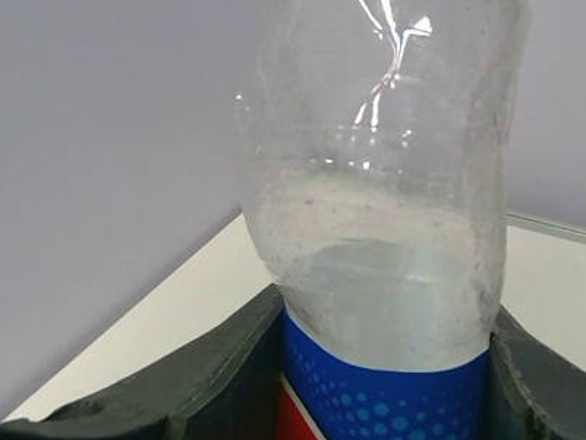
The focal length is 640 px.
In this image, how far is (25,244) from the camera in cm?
75.6

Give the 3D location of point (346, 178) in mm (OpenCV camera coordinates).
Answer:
(8, -6, 90)

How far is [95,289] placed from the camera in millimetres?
845

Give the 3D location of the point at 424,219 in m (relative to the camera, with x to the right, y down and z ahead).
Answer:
(0.019, 0.000, 0.090)

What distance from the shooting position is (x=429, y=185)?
3.50 inches

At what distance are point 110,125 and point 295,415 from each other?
744 mm

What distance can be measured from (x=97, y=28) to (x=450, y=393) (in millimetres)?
745

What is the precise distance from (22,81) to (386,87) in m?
0.693

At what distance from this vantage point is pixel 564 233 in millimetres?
836

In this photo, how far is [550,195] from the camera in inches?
34.26

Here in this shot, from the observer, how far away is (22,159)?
2.392 ft

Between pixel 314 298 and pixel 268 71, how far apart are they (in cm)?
3.4

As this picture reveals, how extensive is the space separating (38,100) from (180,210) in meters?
0.257

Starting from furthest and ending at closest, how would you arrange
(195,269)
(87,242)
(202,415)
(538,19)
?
(195,269) → (87,242) → (538,19) → (202,415)

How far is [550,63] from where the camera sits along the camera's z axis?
0.763 m

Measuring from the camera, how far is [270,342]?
4.56 inches

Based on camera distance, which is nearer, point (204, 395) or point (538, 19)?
point (204, 395)

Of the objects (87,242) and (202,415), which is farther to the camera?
(87,242)

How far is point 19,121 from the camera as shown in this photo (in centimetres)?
71.7

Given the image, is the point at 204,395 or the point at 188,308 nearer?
the point at 204,395

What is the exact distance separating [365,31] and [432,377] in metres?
0.051

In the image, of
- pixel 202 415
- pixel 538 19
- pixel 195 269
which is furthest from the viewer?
pixel 195 269

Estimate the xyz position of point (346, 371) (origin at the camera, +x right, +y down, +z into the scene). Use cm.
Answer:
(0.8, 2.2, 9.3)
